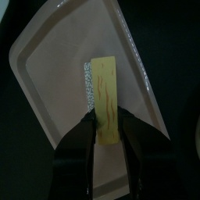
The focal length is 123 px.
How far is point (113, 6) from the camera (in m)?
0.14
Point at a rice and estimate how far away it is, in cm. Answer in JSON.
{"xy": [88, 85], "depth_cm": 14.3}
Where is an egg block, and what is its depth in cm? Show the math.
Pixel: (104, 95)
Opposite edges: (94, 101), (116, 100)
Size in the image = √((116 − 94)² + (101 − 100)²) = 22 px
Actual size ≈ 2.2 cm
Distance = focal length × actual size ÷ size in the image = 123 × 2.2 ÷ 22 = 12.3 cm
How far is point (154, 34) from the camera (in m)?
0.15
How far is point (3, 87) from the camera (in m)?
0.17
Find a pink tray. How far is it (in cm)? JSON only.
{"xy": [55, 55], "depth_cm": 16.0}
